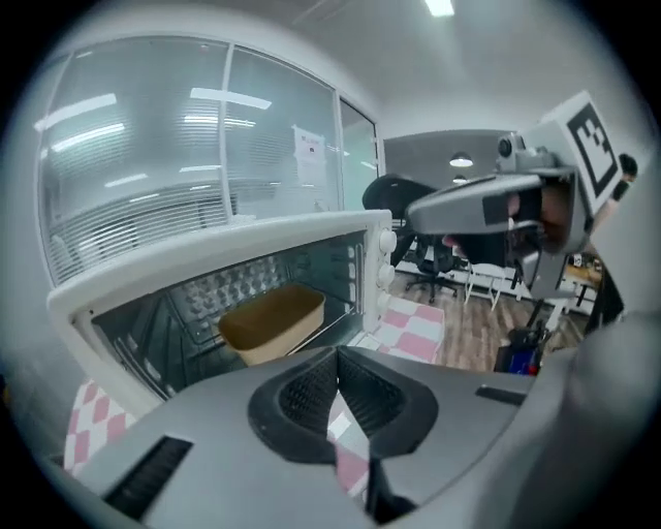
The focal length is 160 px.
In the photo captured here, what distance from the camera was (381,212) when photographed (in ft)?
0.81

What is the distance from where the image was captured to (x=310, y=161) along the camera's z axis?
3.716 ft

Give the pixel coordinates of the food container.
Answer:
(272, 320)

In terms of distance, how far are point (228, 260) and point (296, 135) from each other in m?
1.34

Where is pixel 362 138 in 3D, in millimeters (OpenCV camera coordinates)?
(383, -1640, 1671)

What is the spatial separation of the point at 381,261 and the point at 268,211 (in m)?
0.94

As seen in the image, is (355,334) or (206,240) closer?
(206,240)

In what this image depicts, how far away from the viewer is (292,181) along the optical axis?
106.1cm

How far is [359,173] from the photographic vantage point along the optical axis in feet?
5.72

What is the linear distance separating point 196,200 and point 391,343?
104.0cm

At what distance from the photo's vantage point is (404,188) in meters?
0.41

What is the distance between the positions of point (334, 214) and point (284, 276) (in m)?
0.31

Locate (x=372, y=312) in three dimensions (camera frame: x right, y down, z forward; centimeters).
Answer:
(8.3, 9.7, 30.9)

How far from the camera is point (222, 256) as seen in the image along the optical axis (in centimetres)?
9.1

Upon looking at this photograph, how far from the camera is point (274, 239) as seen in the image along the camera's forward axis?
11.8 centimetres

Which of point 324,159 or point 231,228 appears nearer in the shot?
point 231,228

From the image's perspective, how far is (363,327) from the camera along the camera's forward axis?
322 millimetres

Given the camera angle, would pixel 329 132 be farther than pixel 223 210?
Yes

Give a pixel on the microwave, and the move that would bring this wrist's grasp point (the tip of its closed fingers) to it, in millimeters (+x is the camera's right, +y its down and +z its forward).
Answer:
[239, 254], offset (-73, -61, -11)
